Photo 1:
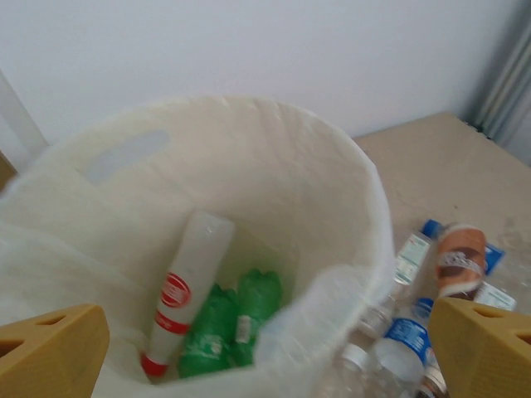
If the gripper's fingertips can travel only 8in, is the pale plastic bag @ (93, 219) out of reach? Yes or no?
Yes.
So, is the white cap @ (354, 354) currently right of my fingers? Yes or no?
Yes.
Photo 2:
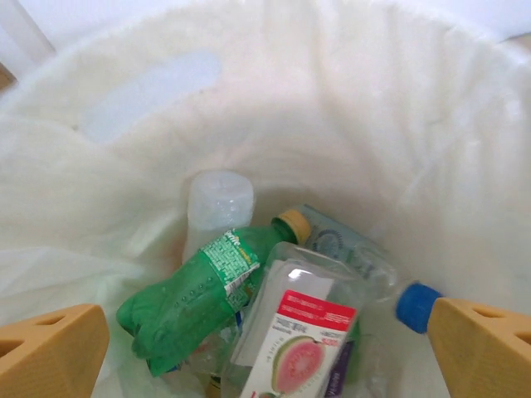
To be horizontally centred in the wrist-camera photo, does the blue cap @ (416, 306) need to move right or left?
left
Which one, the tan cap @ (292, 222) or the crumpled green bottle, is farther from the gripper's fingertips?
tan cap
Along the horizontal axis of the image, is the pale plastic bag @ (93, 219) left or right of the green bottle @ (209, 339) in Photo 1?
left
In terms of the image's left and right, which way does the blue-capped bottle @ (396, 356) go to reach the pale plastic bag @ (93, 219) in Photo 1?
left
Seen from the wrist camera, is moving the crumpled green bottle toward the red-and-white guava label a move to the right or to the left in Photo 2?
right
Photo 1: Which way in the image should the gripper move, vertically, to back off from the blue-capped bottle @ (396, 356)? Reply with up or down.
up
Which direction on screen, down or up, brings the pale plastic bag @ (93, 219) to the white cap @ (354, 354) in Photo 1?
down
